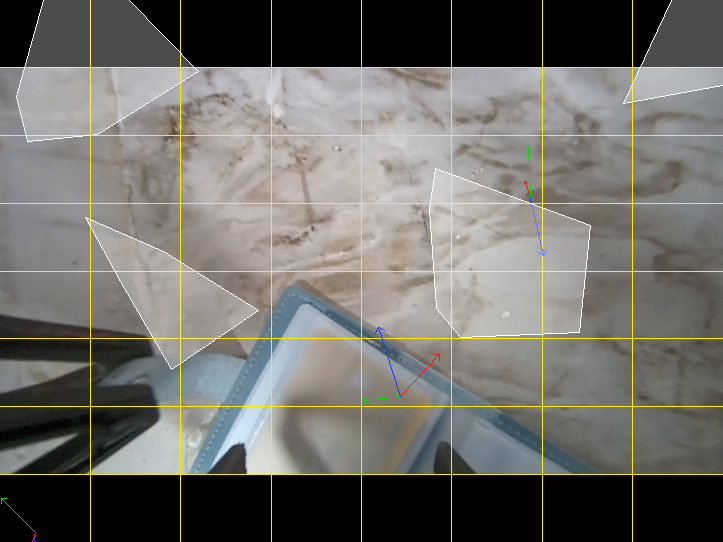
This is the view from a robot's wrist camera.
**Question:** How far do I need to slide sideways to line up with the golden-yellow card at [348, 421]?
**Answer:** 0.5 cm right

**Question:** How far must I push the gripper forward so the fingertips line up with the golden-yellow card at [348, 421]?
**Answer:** roughly 1.9 cm

